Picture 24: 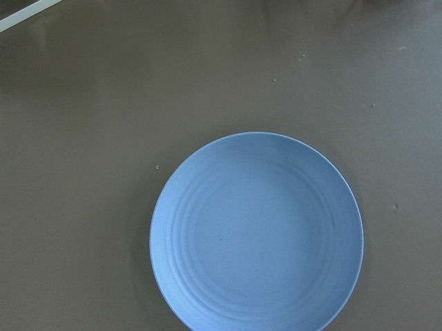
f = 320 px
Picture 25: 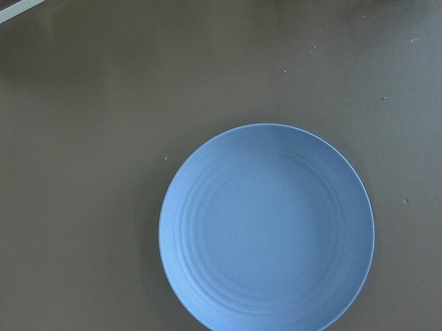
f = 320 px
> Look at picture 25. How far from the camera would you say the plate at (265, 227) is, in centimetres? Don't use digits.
Thirty-five centimetres.
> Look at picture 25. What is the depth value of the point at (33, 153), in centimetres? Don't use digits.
Thirty-four centimetres.
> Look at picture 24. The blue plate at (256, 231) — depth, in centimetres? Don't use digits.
Thirty-five centimetres.
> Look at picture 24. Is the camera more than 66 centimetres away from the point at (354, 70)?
No.
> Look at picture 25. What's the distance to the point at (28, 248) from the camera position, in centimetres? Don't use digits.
Thirty-three centimetres.
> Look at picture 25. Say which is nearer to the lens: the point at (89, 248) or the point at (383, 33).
The point at (89, 248).
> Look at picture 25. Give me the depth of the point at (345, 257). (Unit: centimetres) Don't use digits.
Thirty-five centimetres.
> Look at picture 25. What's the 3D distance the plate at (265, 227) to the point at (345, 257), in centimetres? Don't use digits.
Nine centimetres.
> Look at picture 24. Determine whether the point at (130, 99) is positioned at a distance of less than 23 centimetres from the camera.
No.
